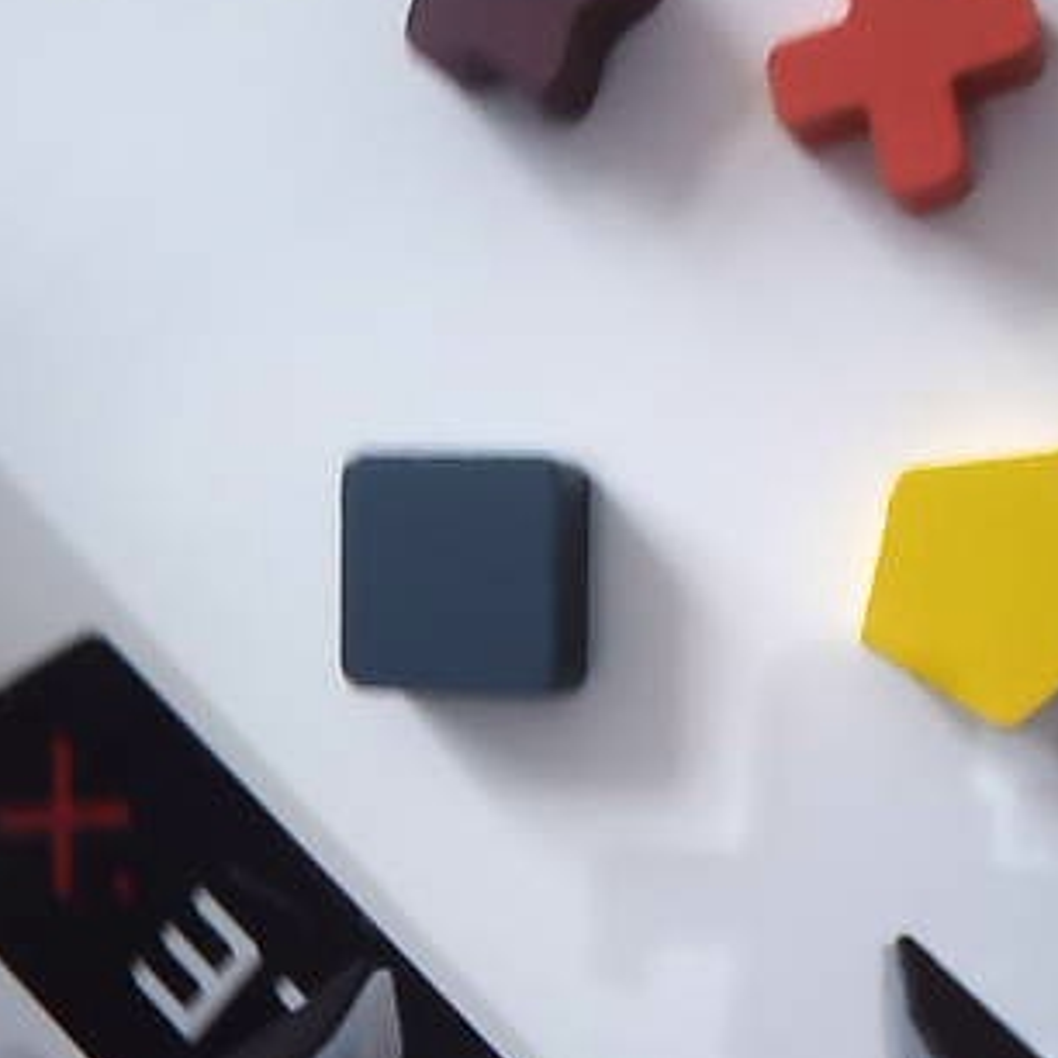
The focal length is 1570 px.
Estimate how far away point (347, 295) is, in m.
0.232
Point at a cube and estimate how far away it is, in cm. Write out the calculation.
Location: (458, 548)
Edge pixels: (344, 573), (586, 573)
Span in pixels = 586 − 344 = 242 px
Real span ≈ 3.4 cm
Depth = focal length × real span / span in pixels = 1570 × 3.4 / 242 = 22.1 cm
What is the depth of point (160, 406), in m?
0.241
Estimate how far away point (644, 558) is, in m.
0.223
